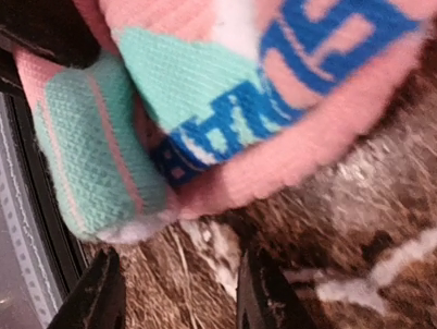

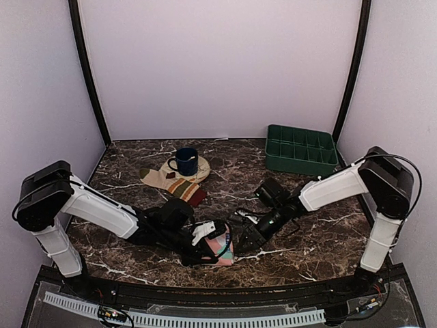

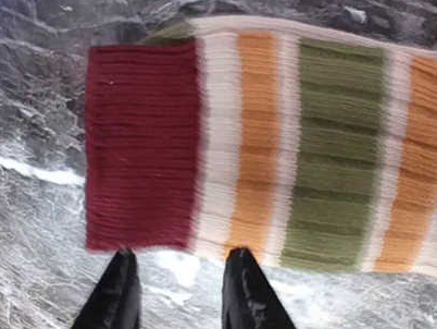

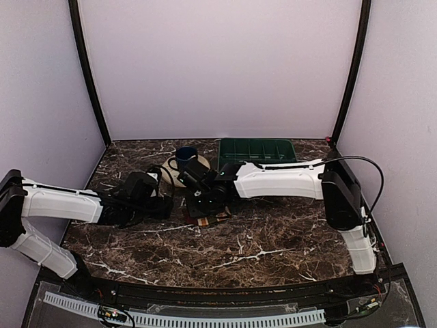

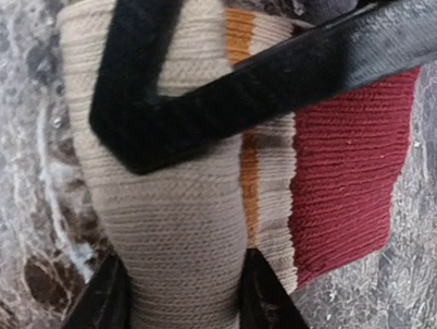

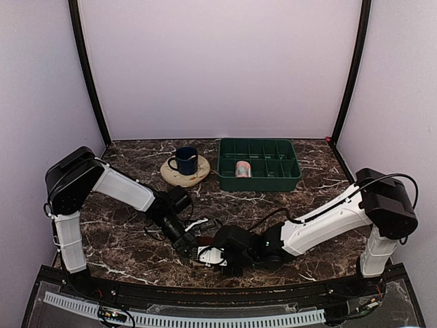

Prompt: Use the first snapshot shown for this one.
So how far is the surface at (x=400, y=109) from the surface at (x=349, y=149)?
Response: 14 mm.

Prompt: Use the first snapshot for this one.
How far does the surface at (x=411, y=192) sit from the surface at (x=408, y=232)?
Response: 9 mm.

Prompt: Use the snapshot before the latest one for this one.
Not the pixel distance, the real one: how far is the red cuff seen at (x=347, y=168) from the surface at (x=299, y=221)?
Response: 21 mm.

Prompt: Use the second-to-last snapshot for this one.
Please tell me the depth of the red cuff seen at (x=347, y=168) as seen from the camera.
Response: 106 mm.

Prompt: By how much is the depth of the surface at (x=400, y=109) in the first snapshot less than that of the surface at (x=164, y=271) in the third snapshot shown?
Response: 90 mm.

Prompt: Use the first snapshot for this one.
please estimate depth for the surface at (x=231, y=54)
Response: 69 mm.

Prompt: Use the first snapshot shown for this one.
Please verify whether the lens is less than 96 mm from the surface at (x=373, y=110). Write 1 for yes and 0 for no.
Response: 1

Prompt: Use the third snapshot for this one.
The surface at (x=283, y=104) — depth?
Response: 122 mm.

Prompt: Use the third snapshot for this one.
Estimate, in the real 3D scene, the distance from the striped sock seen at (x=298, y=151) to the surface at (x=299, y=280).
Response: 58 mm.

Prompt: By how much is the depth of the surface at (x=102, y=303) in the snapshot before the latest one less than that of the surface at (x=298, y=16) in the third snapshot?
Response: 69 mm.

